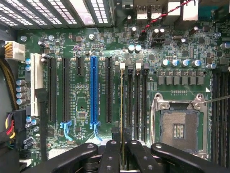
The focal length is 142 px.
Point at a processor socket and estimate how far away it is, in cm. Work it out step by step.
Location: (178, 129)
Edge pixels: (150, 125), (206, 126)
Size in the image = √((206 - 150)² + (126 - 125)²) = 56 px
True size ≈ 7.7 cm
Depth = focal length × true size / size in the image = 142 × 7.7 / 56 = 19.5 cm
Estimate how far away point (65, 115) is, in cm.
19.8
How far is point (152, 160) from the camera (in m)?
0.082
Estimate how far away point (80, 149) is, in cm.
9.5
